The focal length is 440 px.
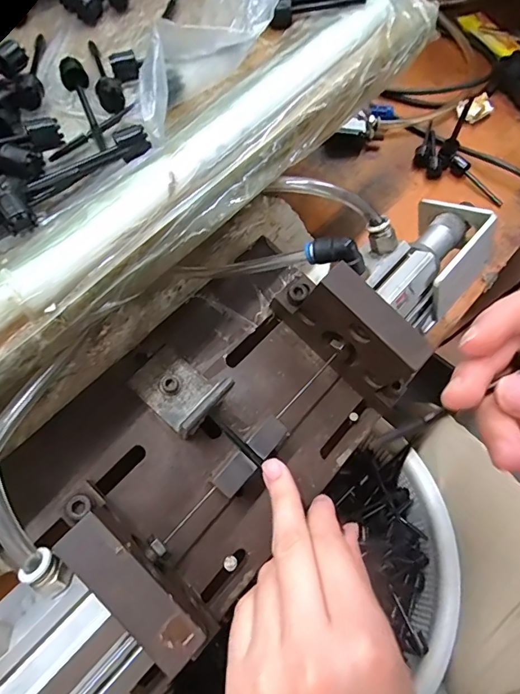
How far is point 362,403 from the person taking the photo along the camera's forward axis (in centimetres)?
29.4

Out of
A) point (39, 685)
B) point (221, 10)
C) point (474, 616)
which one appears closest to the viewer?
point (39, 685)

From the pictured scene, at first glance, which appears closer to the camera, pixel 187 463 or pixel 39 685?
pixel 39 685

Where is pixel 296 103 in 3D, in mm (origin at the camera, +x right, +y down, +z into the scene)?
(21, -139, 248)

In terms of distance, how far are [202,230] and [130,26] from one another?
19.0 centimetres

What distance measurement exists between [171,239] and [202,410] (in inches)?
3.41

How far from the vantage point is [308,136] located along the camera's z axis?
25.9cm

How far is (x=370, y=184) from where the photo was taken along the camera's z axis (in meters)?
0.42

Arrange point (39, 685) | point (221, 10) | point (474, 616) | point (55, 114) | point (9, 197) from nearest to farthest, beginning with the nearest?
point (39, 685) < point (9, 197) < point (221, 10) < point (55, 114) < point (474, 616)

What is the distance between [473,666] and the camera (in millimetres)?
371

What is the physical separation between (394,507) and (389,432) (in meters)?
0.08

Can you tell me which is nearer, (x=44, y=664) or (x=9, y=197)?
(x=44, y=664)

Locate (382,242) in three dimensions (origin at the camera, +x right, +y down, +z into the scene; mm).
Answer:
(74, -63, 262)

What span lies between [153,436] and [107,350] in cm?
6.6

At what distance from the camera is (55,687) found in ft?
0.57

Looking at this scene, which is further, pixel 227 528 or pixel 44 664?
pixel 227 528

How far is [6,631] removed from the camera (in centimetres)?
17.7

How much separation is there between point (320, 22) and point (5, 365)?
0.924ft

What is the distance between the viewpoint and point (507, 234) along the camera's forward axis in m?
0.39

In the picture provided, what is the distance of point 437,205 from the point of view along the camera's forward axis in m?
0.31

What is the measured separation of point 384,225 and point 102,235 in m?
0.16

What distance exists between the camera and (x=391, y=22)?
0.933 ft

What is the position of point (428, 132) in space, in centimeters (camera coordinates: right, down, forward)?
(17.2, -21.9, 44.5)
